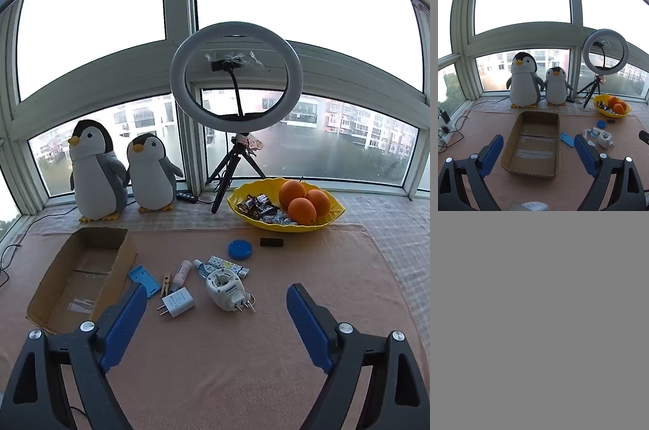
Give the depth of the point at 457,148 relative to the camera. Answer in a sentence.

Seen from the camera, the point at 457,148 lies at a depth of 0.303m.

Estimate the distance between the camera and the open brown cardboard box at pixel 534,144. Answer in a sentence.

The range from the camera to the open brown cardboard box at pixel 534,144 is 0.362m.

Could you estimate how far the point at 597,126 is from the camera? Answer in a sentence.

From the viewpoint of this photo, the point at 597,126 is 0.437m away.

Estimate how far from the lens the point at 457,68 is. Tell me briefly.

The point at 457,68 sits 0.454m from the camera.

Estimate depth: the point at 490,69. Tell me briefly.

From the lens, the point at 490,69 is about 0.591m away.

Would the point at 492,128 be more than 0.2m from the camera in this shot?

yes

